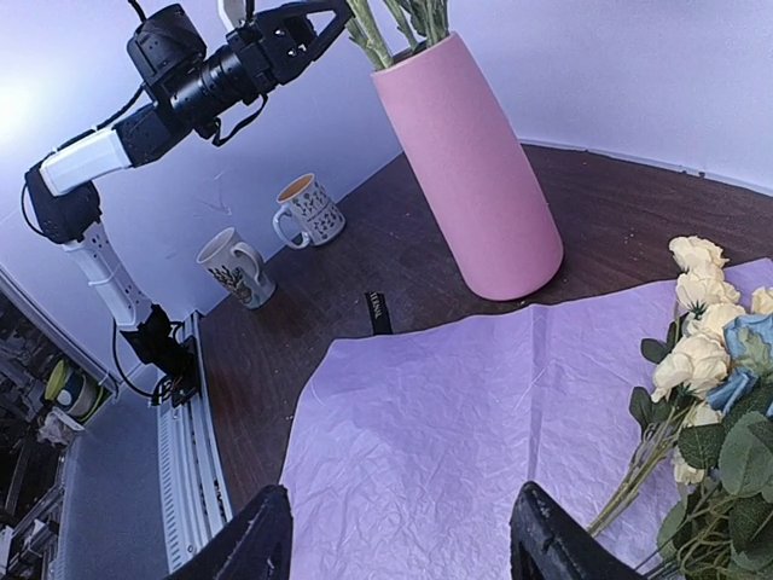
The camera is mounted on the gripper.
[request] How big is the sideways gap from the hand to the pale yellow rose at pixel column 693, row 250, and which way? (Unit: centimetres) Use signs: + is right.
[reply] +27.3
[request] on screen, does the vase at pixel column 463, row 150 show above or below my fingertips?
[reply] above
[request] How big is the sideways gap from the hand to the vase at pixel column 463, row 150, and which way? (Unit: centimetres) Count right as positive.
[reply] +5.6
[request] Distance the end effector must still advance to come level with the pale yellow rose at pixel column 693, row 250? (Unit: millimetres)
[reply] 232
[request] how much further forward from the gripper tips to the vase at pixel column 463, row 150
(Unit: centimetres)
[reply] 28.7
